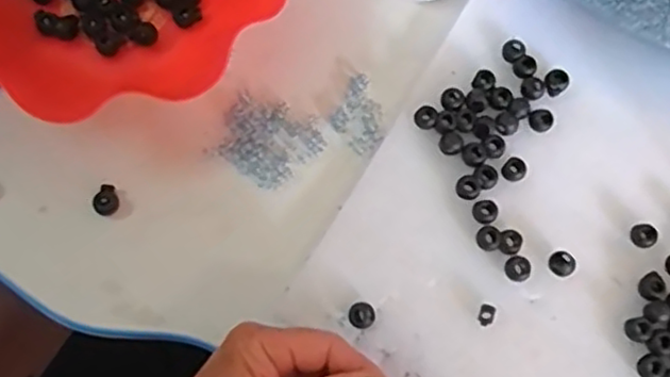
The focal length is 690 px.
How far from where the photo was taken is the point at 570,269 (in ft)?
1.371

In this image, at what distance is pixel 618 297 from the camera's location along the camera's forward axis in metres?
0.421

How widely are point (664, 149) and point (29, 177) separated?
16.26 inches

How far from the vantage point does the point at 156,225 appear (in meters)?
0.433

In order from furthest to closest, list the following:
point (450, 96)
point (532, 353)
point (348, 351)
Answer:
point (450, 96) > point (532, 353) > point (348, 351)

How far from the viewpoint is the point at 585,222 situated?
1.429 ft

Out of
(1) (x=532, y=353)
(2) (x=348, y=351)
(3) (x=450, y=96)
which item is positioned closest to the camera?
(2) (x=348, y=351)

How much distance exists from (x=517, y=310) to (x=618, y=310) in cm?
6.2

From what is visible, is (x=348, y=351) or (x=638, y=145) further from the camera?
(x=638, y=145)

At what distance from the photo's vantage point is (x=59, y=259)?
0.426 meters

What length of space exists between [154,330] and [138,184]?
0.093m

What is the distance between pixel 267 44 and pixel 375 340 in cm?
21.7

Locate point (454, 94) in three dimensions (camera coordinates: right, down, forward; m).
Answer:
(0.079, -0.062, 0.454)

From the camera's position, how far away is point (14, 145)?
1.450ft

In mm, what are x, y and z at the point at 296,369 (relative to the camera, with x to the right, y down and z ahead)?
(-20, 94, 358)

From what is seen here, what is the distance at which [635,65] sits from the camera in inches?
18.70

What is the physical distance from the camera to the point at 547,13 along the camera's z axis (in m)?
0.481

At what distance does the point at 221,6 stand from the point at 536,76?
21.9 centimetres

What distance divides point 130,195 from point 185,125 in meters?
0.057

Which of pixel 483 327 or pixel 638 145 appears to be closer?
pixel 483 327

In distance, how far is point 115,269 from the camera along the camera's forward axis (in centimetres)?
42.4

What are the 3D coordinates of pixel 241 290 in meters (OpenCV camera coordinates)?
(-0.057, 0.062, 0.421)

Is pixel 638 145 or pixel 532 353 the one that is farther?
pixel 638 145
